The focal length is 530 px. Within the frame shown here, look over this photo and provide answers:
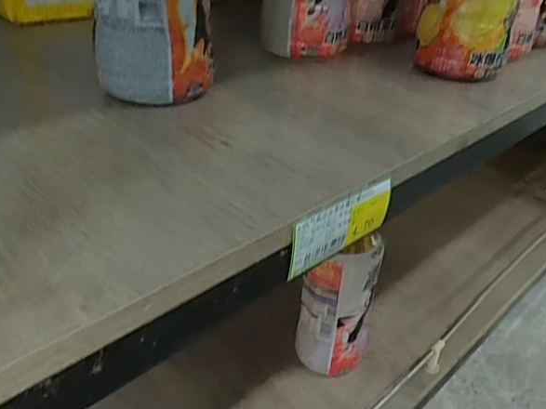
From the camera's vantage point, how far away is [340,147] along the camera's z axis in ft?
1.09

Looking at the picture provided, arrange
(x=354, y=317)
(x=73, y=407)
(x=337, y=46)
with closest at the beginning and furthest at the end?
(x=73, y=407), (x=337, y=46), (x=354, y=317)

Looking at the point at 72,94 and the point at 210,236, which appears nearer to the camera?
the point at 210,236

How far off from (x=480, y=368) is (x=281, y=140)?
1.892ft

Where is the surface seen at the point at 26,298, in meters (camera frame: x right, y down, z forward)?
(-0.096, 0.037, 0.209)

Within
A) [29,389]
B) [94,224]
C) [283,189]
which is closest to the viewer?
[29,389]

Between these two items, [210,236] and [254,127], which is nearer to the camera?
[210,236]

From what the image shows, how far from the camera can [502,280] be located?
0.77 metres

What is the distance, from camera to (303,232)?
274 mm

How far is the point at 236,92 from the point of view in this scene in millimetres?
410

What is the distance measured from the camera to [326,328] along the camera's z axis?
1.886 ft

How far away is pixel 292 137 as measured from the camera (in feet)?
1.10

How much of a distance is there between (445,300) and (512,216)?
281 mm

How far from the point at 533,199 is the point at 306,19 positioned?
660 millimetres

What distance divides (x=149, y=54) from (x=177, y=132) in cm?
5.8

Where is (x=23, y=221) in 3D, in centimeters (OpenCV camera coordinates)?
(-11.6, 0.8, 25.0)

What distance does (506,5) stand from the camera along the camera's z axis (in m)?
0.43

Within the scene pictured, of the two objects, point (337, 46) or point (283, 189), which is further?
point (337, 46)

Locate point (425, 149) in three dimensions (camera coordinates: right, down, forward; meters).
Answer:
(0.100, -0.036, 0.341)

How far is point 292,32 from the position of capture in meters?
0.47

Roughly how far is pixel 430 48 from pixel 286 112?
165 millimetres

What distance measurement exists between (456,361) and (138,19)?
56.0cm

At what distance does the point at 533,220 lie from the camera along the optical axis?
901 mm
